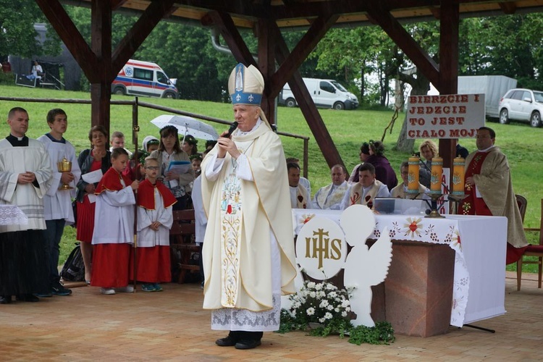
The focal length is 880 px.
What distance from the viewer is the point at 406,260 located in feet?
23.4

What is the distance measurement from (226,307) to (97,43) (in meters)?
4.95

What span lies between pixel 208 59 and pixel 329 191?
30.7 meters

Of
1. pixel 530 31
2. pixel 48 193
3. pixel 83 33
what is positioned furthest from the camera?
pixel 83 33

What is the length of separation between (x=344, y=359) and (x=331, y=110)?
28925 millimetres

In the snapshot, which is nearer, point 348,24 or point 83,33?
point 348,24

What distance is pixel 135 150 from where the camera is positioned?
9570 millimetres

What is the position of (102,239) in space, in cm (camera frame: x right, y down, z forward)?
(-180, 62, 936)

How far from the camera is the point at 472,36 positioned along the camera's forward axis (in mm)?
23594

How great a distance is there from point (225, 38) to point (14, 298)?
493 cm

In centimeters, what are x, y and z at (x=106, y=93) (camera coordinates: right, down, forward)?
(-192, -103, 1024)

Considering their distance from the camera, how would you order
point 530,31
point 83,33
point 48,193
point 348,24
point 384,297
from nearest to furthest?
point 384,297, point 48,193, point 348,24, point 530,31, point 83,33

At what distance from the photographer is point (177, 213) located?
34.2 feet

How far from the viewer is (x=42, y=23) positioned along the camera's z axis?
115 ft

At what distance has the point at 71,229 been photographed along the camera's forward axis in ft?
51.1

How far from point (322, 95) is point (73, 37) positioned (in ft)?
83.5

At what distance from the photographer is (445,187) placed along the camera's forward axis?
934cm

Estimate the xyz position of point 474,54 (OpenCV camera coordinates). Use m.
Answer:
(8.19, -5.09, 35.38)

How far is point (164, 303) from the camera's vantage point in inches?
344

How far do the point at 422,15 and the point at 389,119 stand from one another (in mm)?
20542

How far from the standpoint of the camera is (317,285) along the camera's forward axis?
7.16 m

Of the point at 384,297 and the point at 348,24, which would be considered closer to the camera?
the point at 384,297

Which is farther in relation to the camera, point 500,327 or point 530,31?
point 530,31
